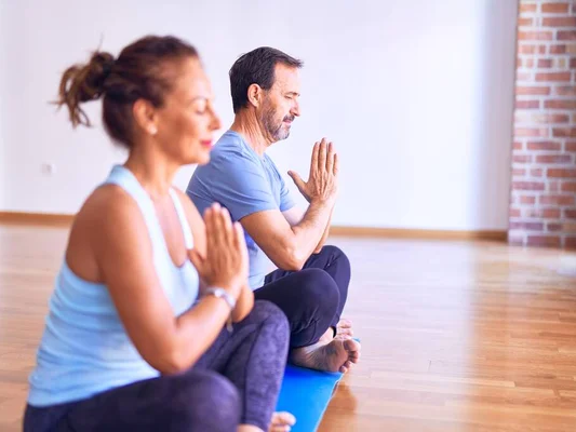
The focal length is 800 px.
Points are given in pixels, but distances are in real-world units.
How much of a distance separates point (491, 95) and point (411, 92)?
64 cm

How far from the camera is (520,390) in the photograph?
250cm

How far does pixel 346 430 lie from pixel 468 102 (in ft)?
15.7

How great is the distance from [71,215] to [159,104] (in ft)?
19.9

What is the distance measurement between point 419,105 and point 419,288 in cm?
270

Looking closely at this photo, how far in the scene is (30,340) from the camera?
298 centimetres

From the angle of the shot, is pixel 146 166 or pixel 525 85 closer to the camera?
pixel 146 166

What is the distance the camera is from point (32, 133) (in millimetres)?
7209

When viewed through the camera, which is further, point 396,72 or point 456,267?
point 396,72

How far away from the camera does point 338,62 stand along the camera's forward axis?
6.62 meters

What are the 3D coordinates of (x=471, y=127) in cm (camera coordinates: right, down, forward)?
(149, -71, 648)

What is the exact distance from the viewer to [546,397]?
243 cm

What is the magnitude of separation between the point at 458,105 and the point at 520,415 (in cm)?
453

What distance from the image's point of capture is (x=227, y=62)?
270 inches

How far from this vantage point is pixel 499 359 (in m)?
2.87

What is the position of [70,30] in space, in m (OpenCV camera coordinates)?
(-1.92, -1.64, 7.07)

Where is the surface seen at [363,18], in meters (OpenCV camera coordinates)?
(0.62, -1.61, 6.55)

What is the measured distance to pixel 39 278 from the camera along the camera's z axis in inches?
171

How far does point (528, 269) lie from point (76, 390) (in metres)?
4.07

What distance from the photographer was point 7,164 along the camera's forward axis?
726 cm

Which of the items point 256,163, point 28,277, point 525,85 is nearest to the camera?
point 256,163

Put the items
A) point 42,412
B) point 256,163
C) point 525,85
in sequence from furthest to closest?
point 525,85 → point 256,163 → point 42,412

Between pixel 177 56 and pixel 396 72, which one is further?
pixel 396 72
